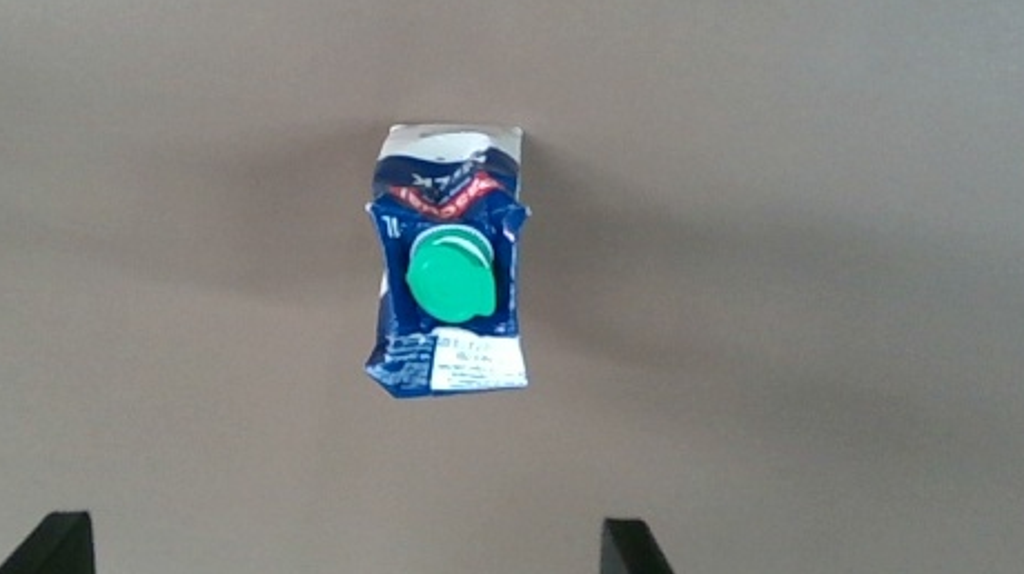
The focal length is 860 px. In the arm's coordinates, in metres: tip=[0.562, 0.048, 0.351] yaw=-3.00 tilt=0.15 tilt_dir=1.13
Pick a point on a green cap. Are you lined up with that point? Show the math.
Green cap: at (448, 265)
Spot straight below the gripper: (414, 287)
Gap right in the picture ≈ 0.012 m
Gap up in the picture ≈ 0.009 m
Picture right, in the arm's axes = (cos(yaw), sin(yaw)) = (cos(-3.00), sin(-3.00)) = (-0.990, -0.141)
Picture up, in the arm's axes = (-sin(yaw), cos(yaw)) = (0.141, -0.990)
Move = gap right × picture right + gap up × picture up = 0.012 × (-0.990, -0.141) + 0.009 × (0.141, -0.990) = (-0.011, -0.011) m
Target = tip + move = (0.562, 0.048) + (-0.011, -0.011) = (0.551, 0.037) m
Distance to move = √((-0.011)² + (-0.011)²) = 0.016 m
Lined up (within 0.02 m)? 0.016 < 0.02, so yes
